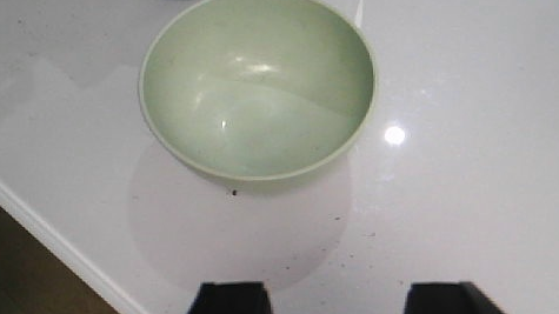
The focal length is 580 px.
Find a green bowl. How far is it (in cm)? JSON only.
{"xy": [259, 78], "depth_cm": 38.0}
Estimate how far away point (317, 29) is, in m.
0.36
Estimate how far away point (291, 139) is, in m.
0.37
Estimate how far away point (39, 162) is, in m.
0.36
